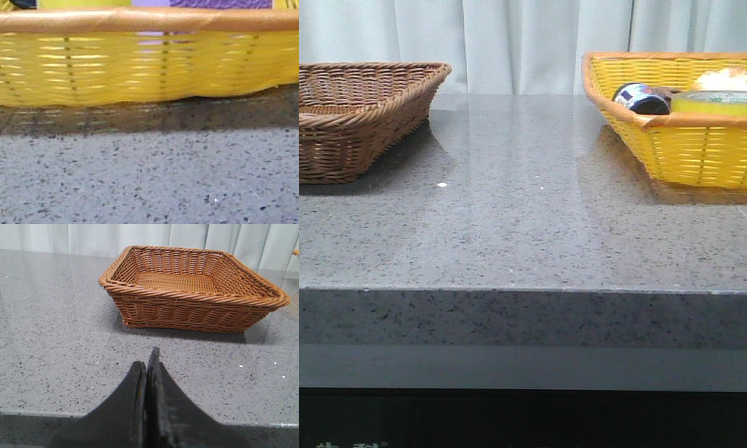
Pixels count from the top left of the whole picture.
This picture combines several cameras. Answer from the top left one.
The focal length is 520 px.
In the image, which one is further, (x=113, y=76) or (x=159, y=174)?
(x=113, y=76)

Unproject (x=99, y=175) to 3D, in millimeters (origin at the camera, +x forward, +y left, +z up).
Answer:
(245, 23, -30)

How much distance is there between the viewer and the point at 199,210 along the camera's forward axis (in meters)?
0.22

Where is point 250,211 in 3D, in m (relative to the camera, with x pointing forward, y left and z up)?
(0.213, -0.042, -0.041)

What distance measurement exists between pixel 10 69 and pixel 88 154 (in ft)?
0.19

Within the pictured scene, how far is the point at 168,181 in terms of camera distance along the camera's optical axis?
0.773ft

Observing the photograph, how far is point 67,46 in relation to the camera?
25.4 centimetres

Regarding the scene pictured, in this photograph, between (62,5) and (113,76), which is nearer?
(113,76)

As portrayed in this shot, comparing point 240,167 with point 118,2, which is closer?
point 240,167

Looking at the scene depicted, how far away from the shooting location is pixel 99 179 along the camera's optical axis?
24.1 cm

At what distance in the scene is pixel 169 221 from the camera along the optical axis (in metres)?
0.21

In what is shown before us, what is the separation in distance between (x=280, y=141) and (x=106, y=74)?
0.309 ft

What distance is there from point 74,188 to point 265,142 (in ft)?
0.31

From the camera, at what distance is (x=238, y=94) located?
29.0cm

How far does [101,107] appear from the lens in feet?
0.99

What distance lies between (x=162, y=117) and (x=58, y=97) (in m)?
0.06

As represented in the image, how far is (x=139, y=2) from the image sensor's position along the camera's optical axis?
30.6cm
